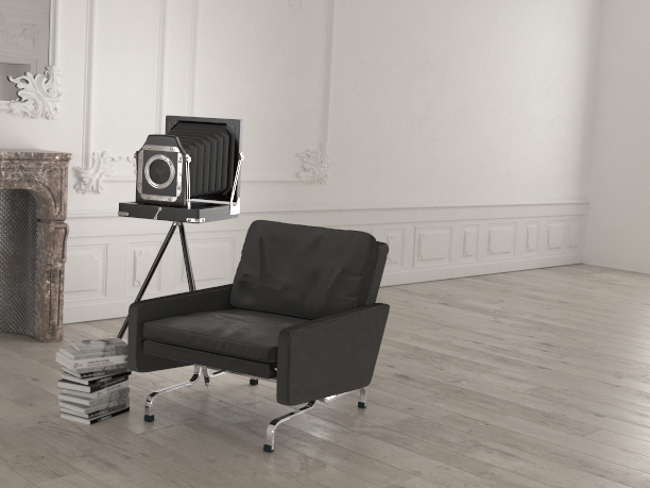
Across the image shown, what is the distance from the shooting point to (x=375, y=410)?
5098 millimetres

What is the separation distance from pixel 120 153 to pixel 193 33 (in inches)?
43.8

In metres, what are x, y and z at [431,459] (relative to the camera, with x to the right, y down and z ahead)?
(0.50, 1.00, 4.37)

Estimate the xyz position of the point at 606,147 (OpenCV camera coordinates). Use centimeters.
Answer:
(348, -119, 1132)

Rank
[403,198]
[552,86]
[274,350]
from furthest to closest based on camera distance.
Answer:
1. [552,86]
2. [403,198]
3. [274,350]

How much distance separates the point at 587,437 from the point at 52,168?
3.71 m

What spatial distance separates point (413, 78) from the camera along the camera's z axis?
9089 mm

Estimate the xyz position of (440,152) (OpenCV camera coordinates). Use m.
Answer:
(1.18, -0.93, 9.50)

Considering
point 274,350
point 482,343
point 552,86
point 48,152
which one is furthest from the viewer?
point 552,86

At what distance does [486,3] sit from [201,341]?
21.1 ft

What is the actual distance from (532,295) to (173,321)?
5.19 m

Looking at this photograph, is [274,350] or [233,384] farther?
[233,384]

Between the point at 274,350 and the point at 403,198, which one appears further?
the point at 403,198

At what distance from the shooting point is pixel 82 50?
22.0ft

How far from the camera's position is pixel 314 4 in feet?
26.6

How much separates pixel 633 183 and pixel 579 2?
2265mm

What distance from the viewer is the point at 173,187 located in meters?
5.29

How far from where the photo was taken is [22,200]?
642 centimetres

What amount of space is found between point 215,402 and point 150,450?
31.4 inches

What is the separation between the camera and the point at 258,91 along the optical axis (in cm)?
782

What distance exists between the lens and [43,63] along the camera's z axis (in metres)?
6.54

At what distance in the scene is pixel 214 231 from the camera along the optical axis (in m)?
7.67

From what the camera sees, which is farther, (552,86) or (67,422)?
(552,86)
